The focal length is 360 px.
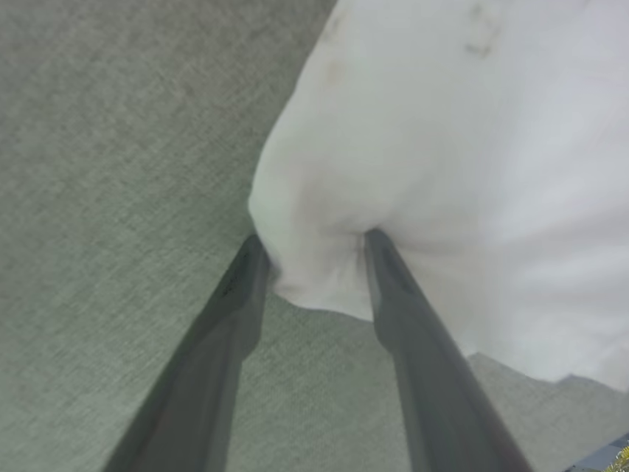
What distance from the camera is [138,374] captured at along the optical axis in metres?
0.11

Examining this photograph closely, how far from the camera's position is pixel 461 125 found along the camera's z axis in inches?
3.28

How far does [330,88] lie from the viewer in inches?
3.09

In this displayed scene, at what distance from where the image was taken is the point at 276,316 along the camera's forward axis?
0.338 feet

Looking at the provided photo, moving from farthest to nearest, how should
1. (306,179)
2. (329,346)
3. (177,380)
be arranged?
(329,346), (306,179), (177,380)

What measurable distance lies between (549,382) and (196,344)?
120mm

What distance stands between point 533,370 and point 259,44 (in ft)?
0.41

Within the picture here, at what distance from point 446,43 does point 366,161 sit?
31mm

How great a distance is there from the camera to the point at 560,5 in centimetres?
7.1

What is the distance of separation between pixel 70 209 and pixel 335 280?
6.9 cm

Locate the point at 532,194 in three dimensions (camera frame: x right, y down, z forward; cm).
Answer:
(5.7, -1.1, 9.0)

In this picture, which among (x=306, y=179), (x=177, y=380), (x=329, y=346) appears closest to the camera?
(x=177, y=380)

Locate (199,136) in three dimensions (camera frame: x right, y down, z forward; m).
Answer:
(-0.026, -0.023, 0.082)

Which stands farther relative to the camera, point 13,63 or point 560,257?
point 560,257

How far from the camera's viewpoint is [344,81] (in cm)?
7.9

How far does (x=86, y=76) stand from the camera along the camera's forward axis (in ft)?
0.25

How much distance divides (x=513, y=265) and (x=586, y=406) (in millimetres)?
82

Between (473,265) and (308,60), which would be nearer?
(308,60)

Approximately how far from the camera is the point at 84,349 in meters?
0.11

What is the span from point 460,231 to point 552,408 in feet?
0.30

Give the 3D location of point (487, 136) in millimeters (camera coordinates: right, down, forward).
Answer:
(42, -24, 84)

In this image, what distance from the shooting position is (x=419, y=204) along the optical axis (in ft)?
0.30
